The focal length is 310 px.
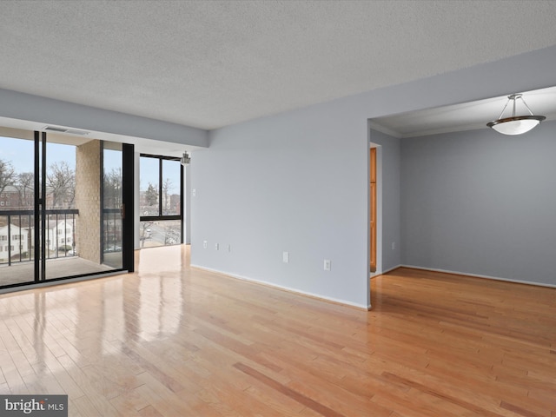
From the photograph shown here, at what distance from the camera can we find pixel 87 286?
14.4ft

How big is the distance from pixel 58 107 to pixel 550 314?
614 cm

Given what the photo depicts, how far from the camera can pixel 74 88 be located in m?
3.35

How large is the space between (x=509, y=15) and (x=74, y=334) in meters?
4.18

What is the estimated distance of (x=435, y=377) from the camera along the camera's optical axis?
2.13 meters

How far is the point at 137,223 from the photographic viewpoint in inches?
311

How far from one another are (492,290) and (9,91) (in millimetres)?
6452

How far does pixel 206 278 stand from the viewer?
4.84 metres

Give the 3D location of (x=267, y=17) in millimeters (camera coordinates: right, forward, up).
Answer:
(-72, 2033, 1258)

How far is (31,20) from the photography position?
81.3 inches

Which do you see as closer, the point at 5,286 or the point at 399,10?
the point at 399,10

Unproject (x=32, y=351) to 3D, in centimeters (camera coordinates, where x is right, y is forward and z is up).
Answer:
(-196, 246, -114)

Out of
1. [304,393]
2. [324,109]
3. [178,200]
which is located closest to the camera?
[304,393]

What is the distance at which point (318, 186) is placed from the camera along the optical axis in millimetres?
3902

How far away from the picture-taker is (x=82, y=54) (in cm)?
255

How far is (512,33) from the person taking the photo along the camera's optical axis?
7.30 ft

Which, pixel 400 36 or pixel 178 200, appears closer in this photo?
pixel 400 36

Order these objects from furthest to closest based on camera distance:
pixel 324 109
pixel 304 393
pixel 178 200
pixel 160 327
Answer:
1. pixel 178 200
2. pixel 324 109
3. pixel 160 327
4. pixel 304 393

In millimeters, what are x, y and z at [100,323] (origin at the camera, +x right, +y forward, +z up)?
(-1751, 3037, -1134)

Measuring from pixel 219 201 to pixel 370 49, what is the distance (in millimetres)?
3449

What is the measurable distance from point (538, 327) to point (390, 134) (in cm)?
351

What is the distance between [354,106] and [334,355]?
2.64m

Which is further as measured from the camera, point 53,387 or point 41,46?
point 41,46
